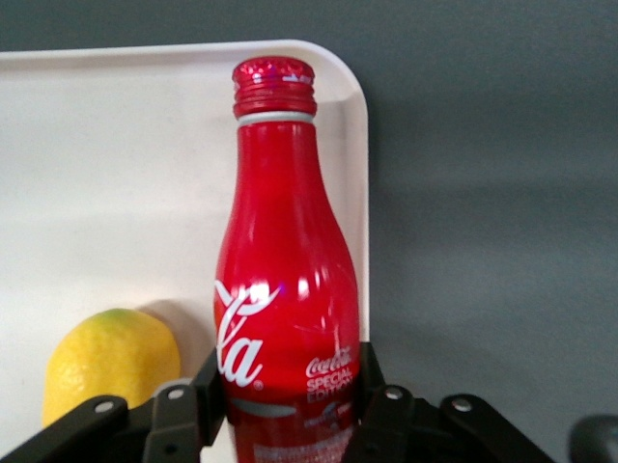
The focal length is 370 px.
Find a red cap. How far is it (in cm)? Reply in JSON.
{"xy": [268, 82], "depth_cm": 11.3}
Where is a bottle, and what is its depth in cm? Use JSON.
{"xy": [286, 293], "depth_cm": 10.8}
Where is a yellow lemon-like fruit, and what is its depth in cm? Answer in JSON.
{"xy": [121, 352], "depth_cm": 15.6}
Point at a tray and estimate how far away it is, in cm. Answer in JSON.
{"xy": [119, 135], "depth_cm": 18.3}
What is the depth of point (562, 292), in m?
0.184
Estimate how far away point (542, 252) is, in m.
0.183
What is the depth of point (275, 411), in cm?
11.2
